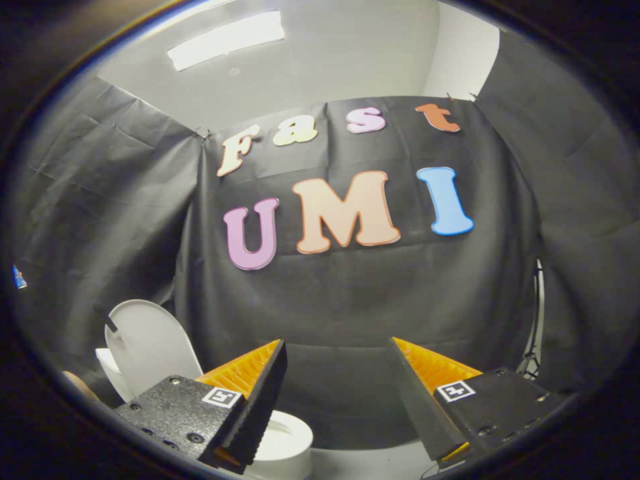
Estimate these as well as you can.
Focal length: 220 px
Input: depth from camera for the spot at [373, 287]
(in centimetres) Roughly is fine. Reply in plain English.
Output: 64 centimeters.
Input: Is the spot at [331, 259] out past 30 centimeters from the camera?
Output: Yes
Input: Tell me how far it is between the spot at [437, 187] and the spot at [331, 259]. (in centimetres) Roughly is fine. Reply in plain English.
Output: It comes to 48 centimeters.
